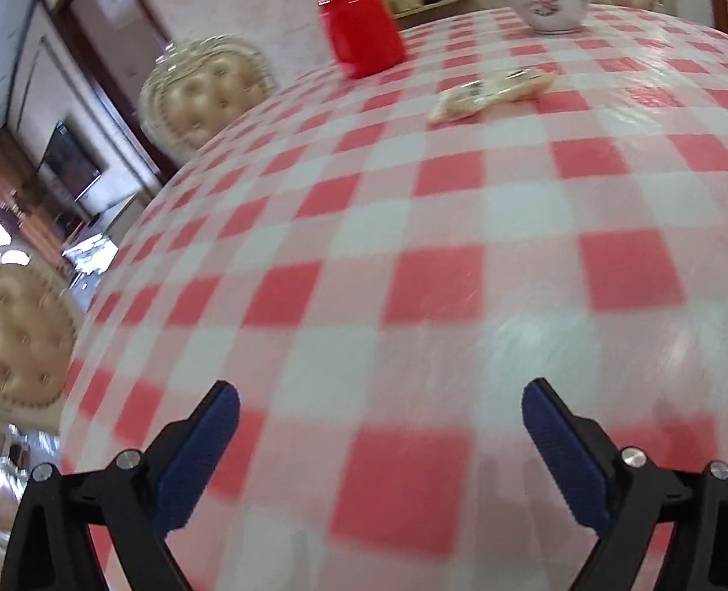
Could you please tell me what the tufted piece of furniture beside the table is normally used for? Sitting on
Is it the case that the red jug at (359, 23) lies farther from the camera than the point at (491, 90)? yes
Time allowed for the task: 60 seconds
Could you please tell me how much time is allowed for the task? The time allowed for the task is 60 seconds.
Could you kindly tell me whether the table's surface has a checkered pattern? Yes, it does.
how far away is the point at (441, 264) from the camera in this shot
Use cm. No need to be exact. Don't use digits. twenty-one centimetres
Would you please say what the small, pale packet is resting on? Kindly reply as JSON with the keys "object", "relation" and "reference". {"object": "small pale packet", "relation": "on", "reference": "checkered table"}
